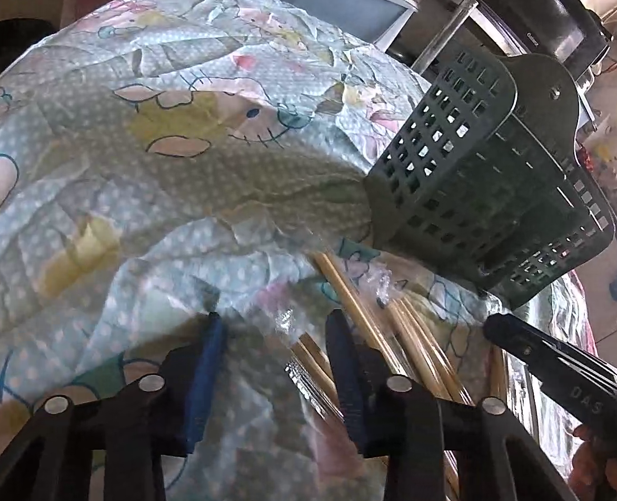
Query: Are the camera and the surface at (541, 241) separated by more than 10 cm? Return JSON.
Result: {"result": true}
Query: If you stretched a string from the surface at (297, 464) straight to the surface at (532, 189), how long would it be, in centimeters? Roughly is fine. Return JSON.
Result: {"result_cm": 17}
Query: what's the real distance the surface at (524, 247) to the surface at (500, 293)
In centimeters, please. Roughly is fine. Return JSON.
Result: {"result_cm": 6}
Query: in the picture how much farther away the surface at (488, 22) is than the surface at (524, 247)
In centimeters, please. Roughly is fine. Return JSON.
Result: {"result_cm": 34}
Query: Depth-wise, which is further back, the surface at (532, 189) or the surface at (297, 464)? Return JSON.
Result: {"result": "surface at (532, 189)"}
